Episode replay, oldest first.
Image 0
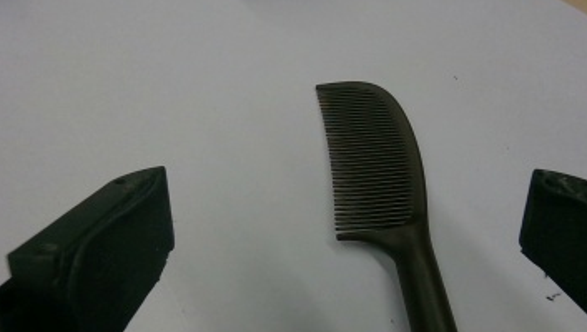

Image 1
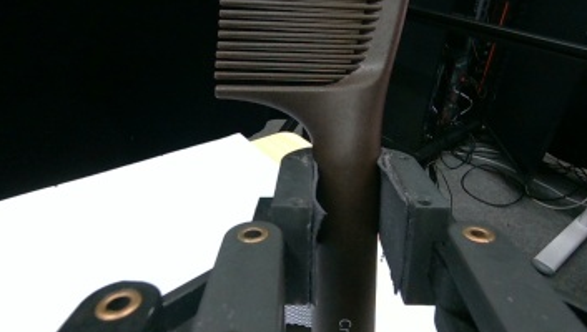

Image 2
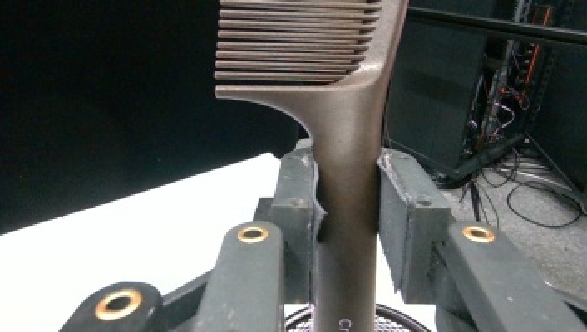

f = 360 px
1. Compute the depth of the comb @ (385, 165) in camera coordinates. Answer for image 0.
19 centimeters
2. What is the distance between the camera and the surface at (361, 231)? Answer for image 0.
17 centimeters
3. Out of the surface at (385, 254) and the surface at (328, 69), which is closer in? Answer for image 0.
the surface at (385, 254)
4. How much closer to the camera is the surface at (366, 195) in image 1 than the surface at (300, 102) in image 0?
13 centimeters
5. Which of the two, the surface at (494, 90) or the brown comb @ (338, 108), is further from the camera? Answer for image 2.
the surface at (494, 90)
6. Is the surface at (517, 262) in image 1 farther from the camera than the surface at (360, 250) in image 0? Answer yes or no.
no
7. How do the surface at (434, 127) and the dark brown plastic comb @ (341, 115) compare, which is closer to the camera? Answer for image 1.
the dark brown plastic comb @ (341, 115)
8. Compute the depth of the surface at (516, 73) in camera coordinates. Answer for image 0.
25 centimeters
